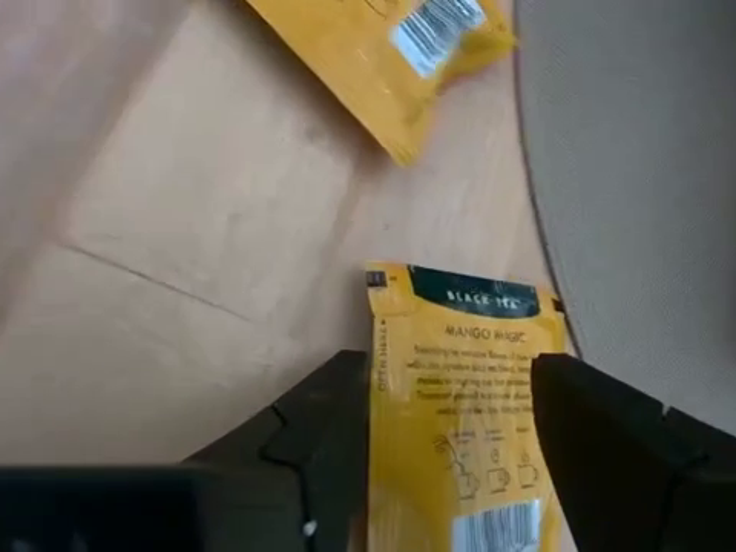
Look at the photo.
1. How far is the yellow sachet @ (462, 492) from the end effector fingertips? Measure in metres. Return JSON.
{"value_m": 0.027}
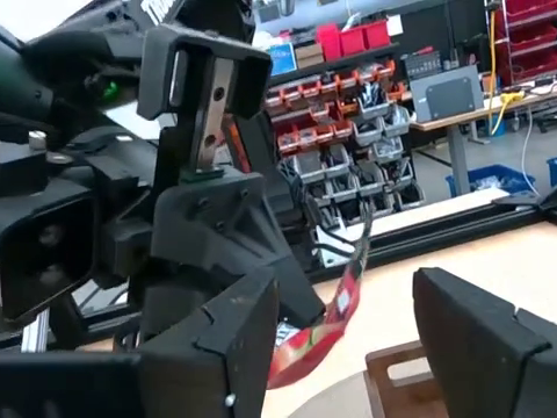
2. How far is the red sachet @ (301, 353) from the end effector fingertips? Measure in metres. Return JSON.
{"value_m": 0.036}
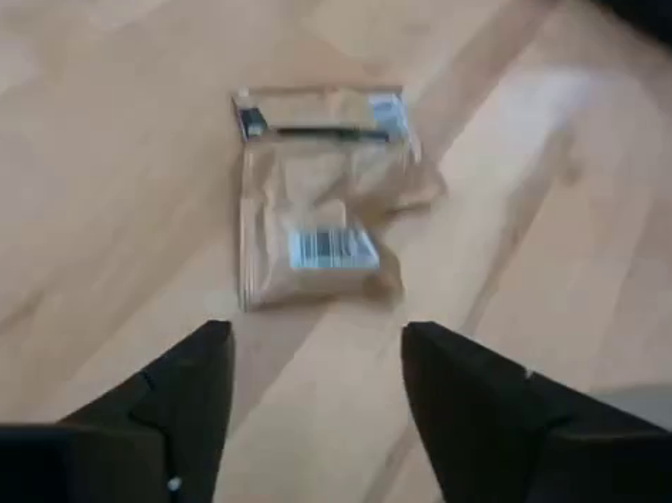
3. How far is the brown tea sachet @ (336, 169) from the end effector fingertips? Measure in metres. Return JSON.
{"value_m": 0.081}
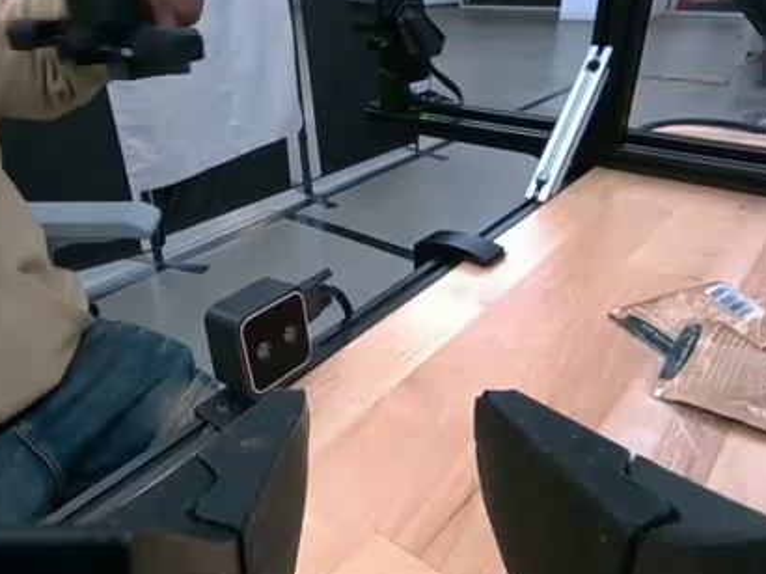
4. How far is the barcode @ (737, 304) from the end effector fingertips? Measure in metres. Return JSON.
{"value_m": 0.334}
